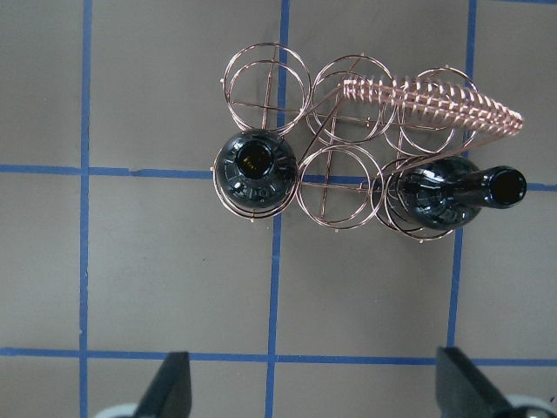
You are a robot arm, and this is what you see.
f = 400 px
**Question:** Required end-effector translation to the bottle seen at (444,193)?
**Answer:** Estimate: 0.124 meters to the right, 0.055 meters up and 0.180 meters forward.

